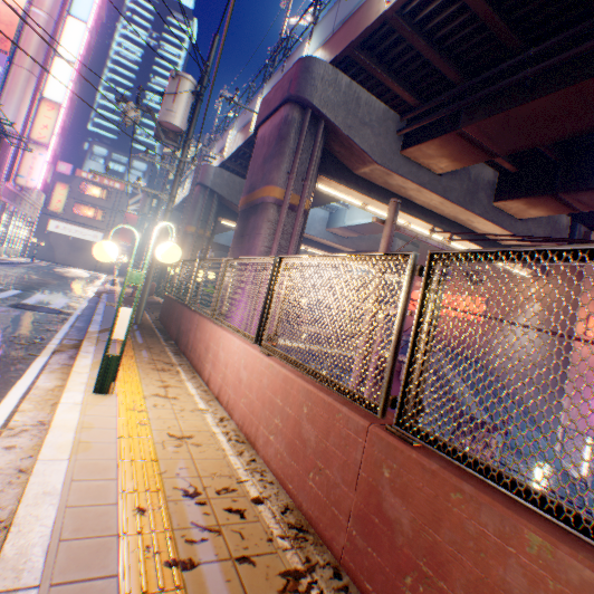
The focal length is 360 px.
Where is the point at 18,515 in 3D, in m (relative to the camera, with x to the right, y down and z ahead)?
(-1.78, 1.39, 2.50)

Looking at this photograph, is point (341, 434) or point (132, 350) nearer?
point (341, 434)

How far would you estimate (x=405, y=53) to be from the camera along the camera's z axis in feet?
32.5

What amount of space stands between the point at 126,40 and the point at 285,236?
288 ft

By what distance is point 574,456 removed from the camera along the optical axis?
1701cm

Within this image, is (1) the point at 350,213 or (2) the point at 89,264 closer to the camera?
(1) the point at 350,213

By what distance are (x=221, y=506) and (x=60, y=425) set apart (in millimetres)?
1967

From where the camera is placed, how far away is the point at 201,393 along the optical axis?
230 inches

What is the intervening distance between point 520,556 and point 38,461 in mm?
3455

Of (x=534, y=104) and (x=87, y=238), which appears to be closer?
(x=534, y=104)

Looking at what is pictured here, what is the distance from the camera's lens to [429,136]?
11.1 m

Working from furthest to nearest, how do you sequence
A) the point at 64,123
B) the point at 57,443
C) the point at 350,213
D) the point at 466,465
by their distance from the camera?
the point at 64,123 > the point at 350,213 > the point at 57,443 > the point at 466,465

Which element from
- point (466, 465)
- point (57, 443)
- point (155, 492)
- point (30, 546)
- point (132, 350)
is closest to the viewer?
point (466, 465)

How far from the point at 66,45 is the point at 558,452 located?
42.4 meters

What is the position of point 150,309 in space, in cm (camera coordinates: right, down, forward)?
(-629, 48, 1593)

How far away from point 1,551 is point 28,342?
6431 millimetres

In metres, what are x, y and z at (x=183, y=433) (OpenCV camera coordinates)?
(-1.27, 1.54, 4.26)

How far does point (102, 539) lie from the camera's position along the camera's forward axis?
8.00 ft

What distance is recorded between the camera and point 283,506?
3174 mm

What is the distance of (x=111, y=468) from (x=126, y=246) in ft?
185

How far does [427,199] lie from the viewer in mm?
13856

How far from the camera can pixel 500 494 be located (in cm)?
184

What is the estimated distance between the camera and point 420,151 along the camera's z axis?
11867mm
